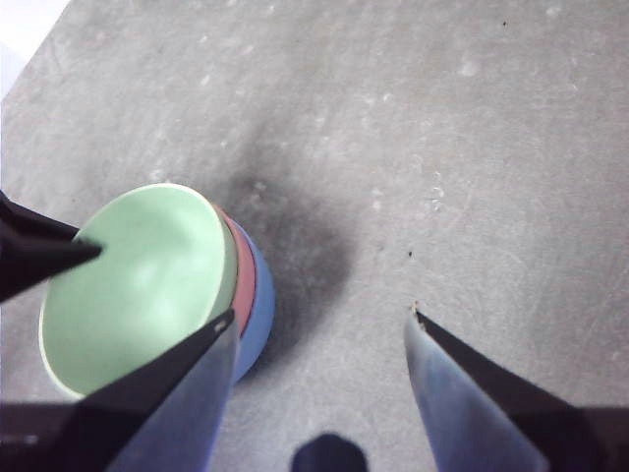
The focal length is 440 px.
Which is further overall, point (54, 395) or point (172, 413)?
point (54, 395)

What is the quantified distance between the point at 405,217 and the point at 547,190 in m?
0.105

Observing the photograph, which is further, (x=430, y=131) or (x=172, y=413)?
(x=430, y=131)

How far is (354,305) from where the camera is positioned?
0.345 meters

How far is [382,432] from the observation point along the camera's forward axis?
0.982 feet

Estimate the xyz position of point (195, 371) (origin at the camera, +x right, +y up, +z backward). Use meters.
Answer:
(-0.027, -0.029, -0.095)

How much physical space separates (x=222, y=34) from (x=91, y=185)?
252 mm

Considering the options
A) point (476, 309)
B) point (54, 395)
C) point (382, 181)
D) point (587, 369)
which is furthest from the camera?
point (54, 395)

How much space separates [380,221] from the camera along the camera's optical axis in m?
0.368

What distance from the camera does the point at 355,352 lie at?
0.329 m

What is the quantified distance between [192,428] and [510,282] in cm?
26.6

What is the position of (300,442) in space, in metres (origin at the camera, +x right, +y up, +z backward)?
(-0.016, -0.148, -0.317)

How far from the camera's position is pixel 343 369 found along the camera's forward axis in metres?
0.327

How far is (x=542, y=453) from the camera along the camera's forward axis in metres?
0.067

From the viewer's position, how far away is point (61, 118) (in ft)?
2.109

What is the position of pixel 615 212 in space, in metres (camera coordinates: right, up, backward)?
(0.199, 0.015, -0.302)

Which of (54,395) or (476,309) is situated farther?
(54,395)

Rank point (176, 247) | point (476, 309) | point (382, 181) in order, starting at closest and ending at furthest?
point (476, 309), point (176, 247), point (382, 181)

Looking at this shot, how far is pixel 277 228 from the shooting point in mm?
407

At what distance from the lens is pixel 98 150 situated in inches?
22.46

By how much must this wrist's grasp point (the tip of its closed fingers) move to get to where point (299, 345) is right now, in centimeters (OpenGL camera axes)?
(-1.8, -6.2, -21.5)

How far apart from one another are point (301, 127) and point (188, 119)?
160mm

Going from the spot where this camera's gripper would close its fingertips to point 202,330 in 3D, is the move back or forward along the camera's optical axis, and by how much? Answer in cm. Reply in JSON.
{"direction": "back", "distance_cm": 2.2}

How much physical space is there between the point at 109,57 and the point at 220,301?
0.572 metres

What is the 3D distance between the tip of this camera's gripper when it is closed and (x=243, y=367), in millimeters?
174

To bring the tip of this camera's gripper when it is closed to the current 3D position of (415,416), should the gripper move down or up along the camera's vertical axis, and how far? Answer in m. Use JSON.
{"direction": "down", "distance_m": 0.095}

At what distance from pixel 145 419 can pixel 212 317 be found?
0.178 metres
